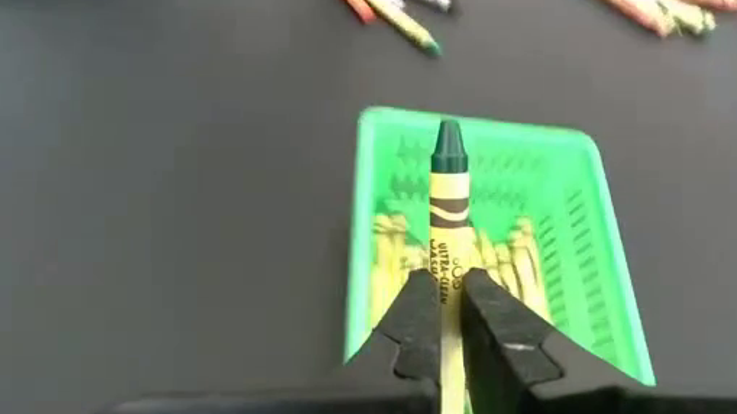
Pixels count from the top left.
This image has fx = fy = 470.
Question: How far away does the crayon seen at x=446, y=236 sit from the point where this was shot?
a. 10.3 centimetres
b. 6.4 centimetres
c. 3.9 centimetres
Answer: a

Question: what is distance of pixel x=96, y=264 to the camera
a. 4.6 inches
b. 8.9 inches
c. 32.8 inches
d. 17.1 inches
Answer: b

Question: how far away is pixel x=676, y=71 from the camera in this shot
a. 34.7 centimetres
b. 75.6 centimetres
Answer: a

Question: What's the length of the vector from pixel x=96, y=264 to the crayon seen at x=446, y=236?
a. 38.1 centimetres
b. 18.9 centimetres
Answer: b

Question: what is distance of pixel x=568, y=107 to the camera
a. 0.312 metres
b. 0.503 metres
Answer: a

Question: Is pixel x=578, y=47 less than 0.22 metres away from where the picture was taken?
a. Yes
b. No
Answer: b

